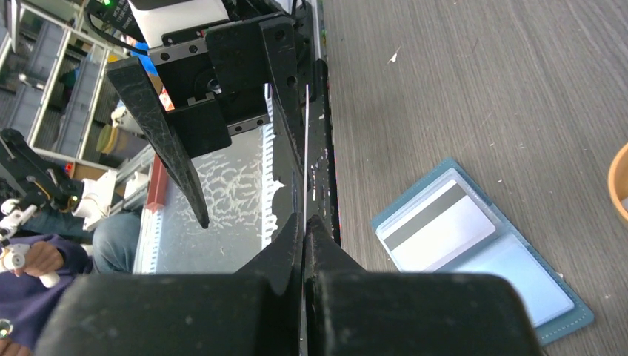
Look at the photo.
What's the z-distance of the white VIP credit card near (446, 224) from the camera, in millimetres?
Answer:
273
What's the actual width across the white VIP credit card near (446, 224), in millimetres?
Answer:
53
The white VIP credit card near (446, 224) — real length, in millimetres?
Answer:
87
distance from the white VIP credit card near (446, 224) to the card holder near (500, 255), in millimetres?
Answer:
46
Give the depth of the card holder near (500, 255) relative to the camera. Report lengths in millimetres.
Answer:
247
